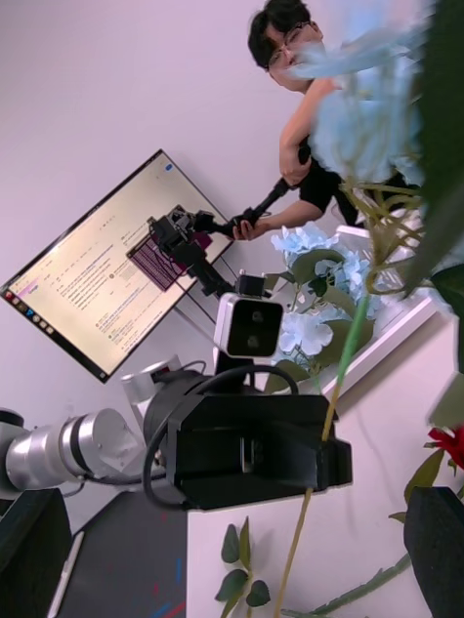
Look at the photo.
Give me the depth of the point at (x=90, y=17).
195.7 cm
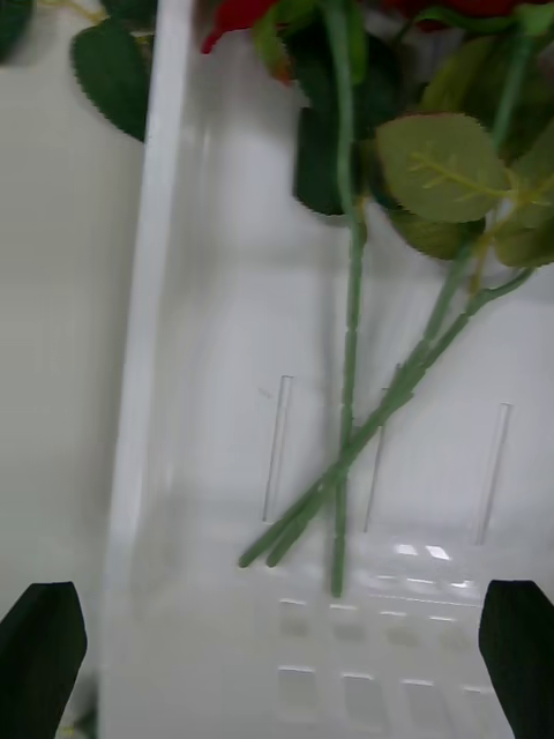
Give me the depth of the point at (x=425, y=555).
23.0 cm
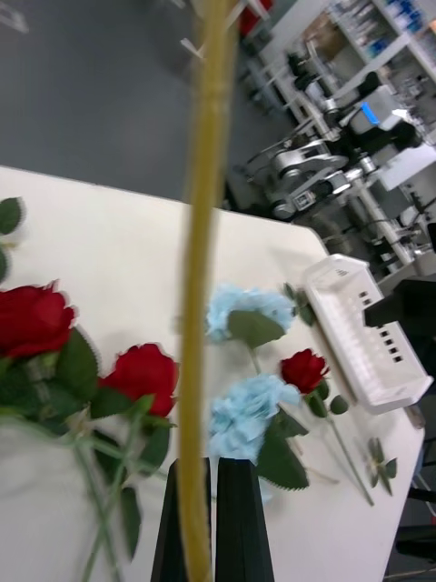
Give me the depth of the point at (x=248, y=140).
378.6 cm
